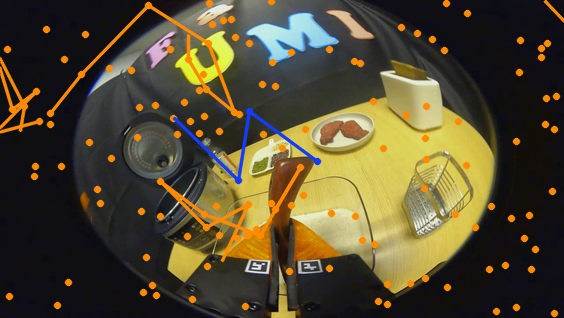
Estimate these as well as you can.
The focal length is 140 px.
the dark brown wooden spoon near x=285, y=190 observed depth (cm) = 10.1
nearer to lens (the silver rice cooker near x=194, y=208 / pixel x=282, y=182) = pixel x=282, y=182
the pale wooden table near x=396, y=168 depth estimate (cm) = 24.2
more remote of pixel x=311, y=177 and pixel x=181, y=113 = pixel x=181, y=113
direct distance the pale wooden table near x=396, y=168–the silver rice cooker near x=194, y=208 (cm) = 43.0
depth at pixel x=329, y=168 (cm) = 35.2
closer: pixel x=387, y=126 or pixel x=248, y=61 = pixel x=387, y=126
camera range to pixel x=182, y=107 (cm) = 59.1
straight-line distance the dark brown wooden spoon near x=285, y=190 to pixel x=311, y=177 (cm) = 27.0
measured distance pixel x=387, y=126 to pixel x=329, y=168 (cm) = 25.5
